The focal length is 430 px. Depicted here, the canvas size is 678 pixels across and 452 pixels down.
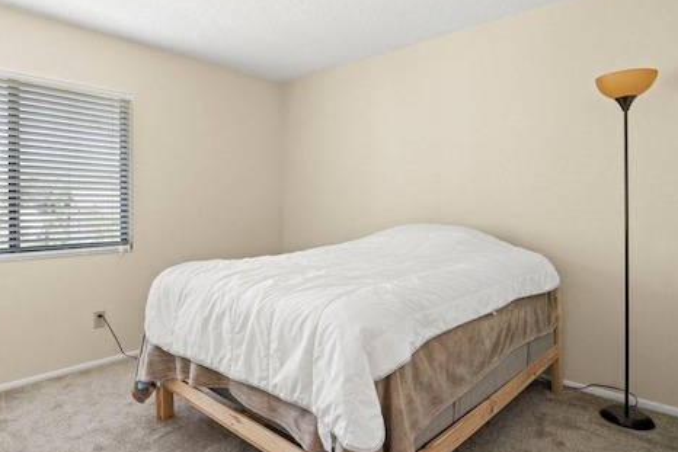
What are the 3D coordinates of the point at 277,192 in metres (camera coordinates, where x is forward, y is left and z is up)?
(4.17, 0.63, 0.34)

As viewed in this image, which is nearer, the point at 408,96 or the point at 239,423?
the point at 239,423

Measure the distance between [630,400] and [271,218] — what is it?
9.52 ft

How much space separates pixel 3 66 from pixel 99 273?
1445mm

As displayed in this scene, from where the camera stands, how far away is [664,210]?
8.12 ft

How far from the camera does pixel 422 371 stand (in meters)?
1.50

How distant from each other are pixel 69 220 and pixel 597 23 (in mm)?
3487

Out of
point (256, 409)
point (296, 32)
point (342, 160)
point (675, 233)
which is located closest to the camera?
point (256, 409)

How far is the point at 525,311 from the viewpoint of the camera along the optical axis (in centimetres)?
225

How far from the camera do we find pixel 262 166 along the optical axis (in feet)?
13.1

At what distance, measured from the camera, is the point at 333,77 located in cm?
379

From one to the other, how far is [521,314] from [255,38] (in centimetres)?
246

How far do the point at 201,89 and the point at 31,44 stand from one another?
1265mm

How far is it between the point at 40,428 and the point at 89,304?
945mm

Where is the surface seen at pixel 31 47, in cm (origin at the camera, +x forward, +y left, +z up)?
(241, 193, 112)

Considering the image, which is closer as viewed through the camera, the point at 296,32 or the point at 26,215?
the point at 26,215

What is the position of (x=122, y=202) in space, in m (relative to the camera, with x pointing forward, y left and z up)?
(2.98, 1.60, 0.17)

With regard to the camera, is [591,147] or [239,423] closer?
[239,423]

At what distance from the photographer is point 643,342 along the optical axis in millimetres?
2571

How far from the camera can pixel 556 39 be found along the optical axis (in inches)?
107

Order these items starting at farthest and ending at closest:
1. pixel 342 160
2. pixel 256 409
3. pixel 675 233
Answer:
pixel 342 160 → pixel 675 233 → pixel 256 409

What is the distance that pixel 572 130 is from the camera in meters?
2.70

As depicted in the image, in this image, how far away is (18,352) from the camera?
2.45 metres
